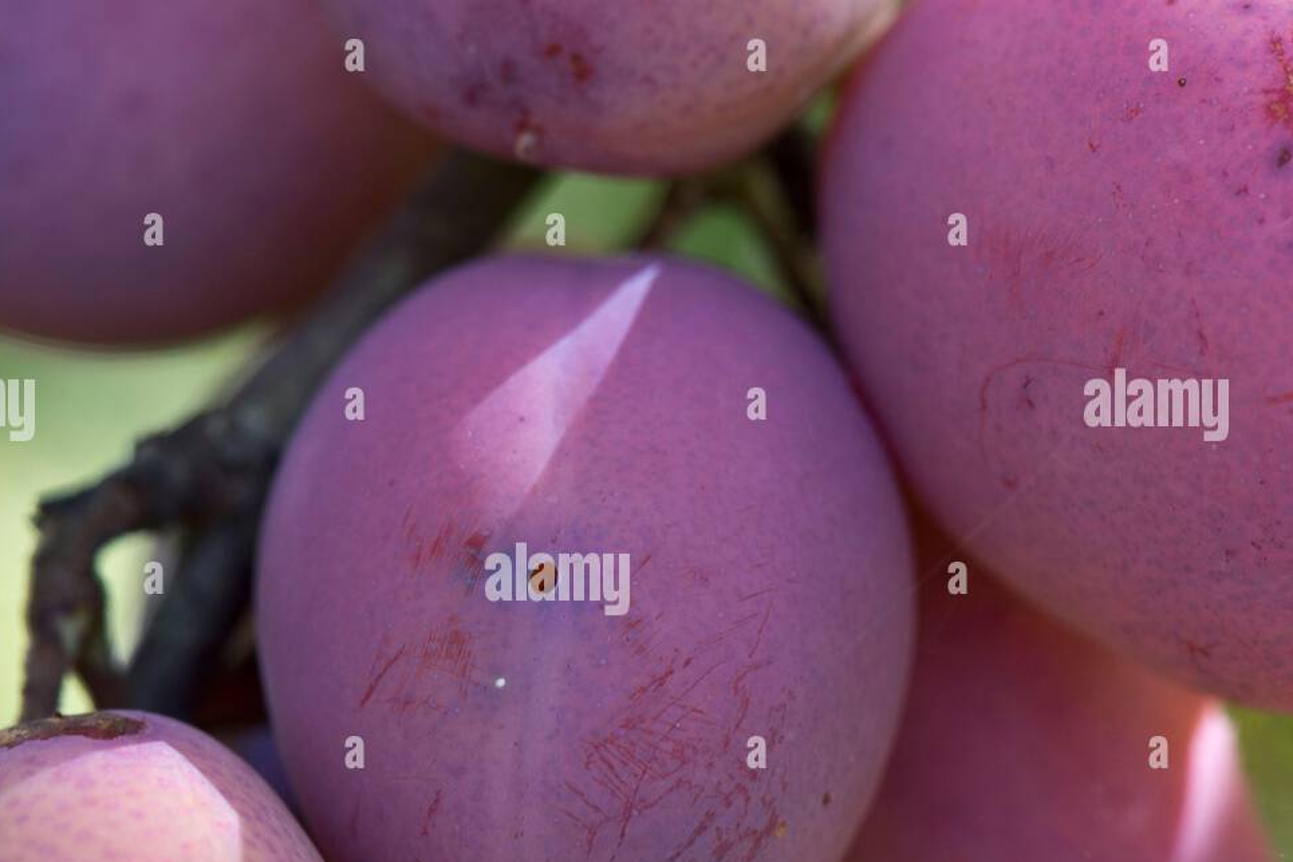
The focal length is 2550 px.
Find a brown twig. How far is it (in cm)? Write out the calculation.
Location: (227, 465)
Edge pixels: (23, 712), (483, 157)
Size in the image = sqrt((483 - 23)**2 + (712 - 157)**2) = 721 px
Actual size ~ 4.8 cm
Depth = focal length * actual size / size in the image = 2550 * 4.8 / 721 = 17.0 cm
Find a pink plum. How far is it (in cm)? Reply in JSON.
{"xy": [604, 697], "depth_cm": 14.4}
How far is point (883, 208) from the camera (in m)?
0.158
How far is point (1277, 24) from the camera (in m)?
0.143
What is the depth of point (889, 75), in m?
0.160
